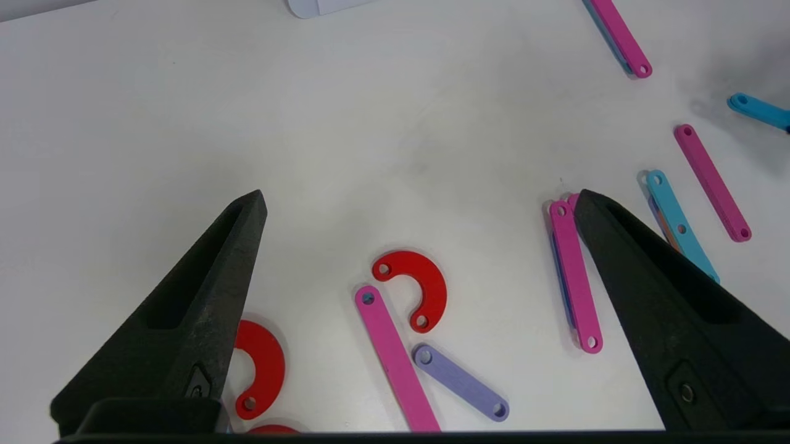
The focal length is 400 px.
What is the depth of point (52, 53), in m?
0.315
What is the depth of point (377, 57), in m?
0.362
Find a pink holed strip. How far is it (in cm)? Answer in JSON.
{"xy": [393, 356], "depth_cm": 29.8}
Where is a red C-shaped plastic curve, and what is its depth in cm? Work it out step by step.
Position in the image: (256, 341)
Edge pixels: (259, 325), (261, 414)
Size in pixels = √((261 − 259)² + (414 − 325)²) = 89 px
Actual size ≈ 6.1 cm
Distance from the camera = focal length × actual size / size in pixels = 400 × 6.1 / 89 = 27.4 cm
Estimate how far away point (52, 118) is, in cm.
30.3
